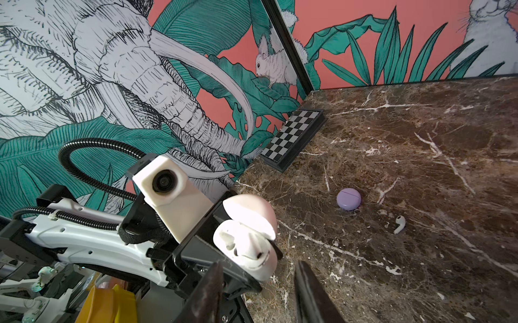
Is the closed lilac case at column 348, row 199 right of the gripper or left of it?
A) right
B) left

A) right

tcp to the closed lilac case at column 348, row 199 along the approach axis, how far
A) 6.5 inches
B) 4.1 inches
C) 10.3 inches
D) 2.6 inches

C) 10.3 inches

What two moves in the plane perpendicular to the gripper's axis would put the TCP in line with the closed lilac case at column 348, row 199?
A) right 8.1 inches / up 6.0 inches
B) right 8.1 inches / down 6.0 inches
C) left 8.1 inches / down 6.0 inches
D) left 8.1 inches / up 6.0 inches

B) right 8.1 inches / down 6.0 inches

